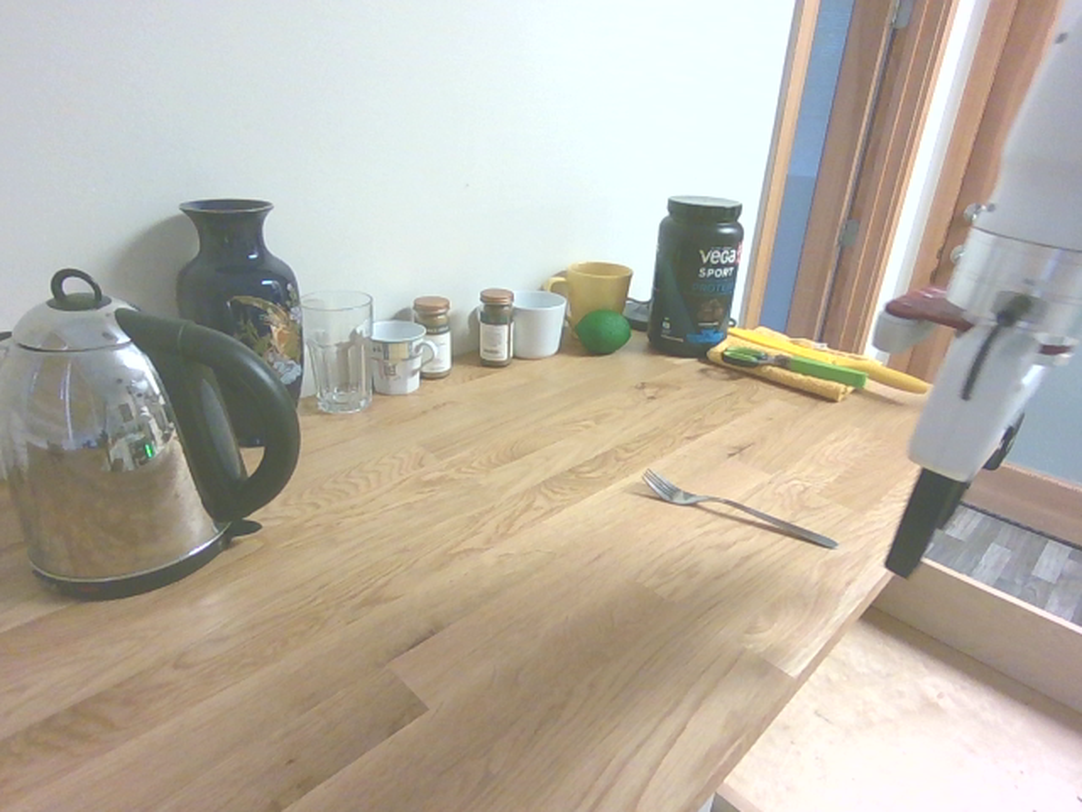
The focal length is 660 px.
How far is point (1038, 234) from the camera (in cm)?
36.6
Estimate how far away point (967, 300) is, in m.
0.403
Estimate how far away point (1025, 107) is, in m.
0.372
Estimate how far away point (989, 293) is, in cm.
39.0
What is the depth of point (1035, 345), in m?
0.374
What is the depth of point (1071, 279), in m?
0.364
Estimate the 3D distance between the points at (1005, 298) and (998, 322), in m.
0.051
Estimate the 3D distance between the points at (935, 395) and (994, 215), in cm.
11.6
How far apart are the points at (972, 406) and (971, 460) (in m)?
0.031
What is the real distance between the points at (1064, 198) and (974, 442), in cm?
14.0
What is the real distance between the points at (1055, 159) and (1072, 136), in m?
0.013
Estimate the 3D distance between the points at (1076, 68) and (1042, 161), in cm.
4.6
